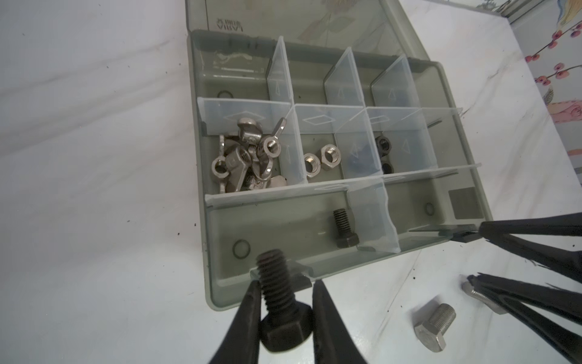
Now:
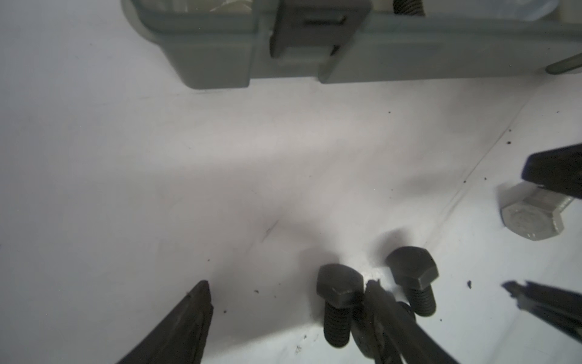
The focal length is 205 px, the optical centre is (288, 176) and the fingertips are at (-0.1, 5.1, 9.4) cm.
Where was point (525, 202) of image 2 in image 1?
[423, 326]
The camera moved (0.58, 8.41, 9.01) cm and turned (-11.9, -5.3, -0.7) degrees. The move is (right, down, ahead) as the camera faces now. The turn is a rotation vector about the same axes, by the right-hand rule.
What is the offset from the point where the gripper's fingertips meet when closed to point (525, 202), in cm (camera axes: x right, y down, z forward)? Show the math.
In image 1: (423, 326)
Lens distortion: small
Corrected for the turn = (423, 326) rotated by (11.9, 5.3, 0.7) degrees = (432, 277)
Parallax in x = 432 - 525 = -93 px
Pixels from centre = 432 - 288 = 144 px
Depth = (focal length * move right - pixels from centre * move ahead) / parallax = (205 * 0.58 - 144 * 9.01) / (-93) = (118.9 - 1297.44) / (-93) = -1178.54 / (-93) = 12.7 cm
Right of the camera: about 14.8 cm
Down from the camera: about 1.5 cm
Offset = (right, down, depth) - fingertips = (14.8, 1.5, 12.7) - (-0.1, 5.1, 9.4) = (14.9, -3.6, 3.3) cm
Would closing now pinch that exact spot? no
